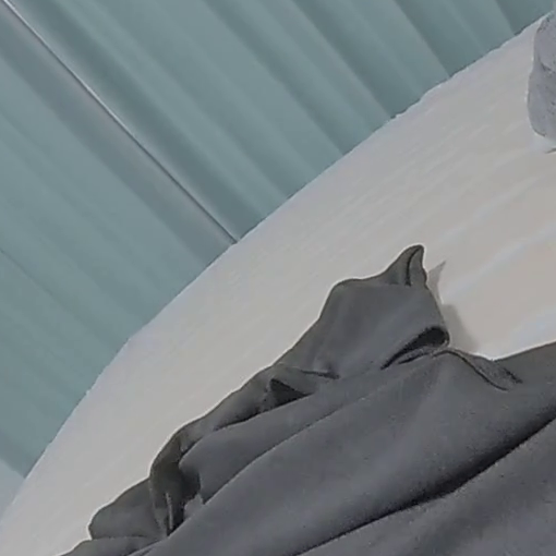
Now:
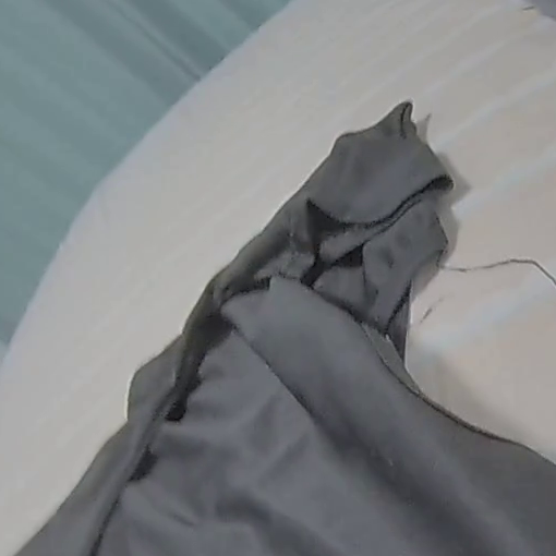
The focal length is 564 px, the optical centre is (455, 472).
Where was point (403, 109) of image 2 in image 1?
[413, 254]
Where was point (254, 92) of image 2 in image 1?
[276, 251]
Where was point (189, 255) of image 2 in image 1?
[181, 413]
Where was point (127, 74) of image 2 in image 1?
[168, 233]
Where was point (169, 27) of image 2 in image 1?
[211, 191]
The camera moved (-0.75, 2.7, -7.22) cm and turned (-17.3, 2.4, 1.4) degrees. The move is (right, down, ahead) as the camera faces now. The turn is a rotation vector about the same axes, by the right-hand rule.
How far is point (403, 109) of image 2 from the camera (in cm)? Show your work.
Same point in image 1: (413, 254)
Lens distortion: too large to triangulate
Estimated depth ≈ 32.0 cm
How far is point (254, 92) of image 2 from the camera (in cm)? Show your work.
Same point in image 1: (276, 251)
Lens distortion: too large to triangulate
Estimated depth ≈ 67.2 cm
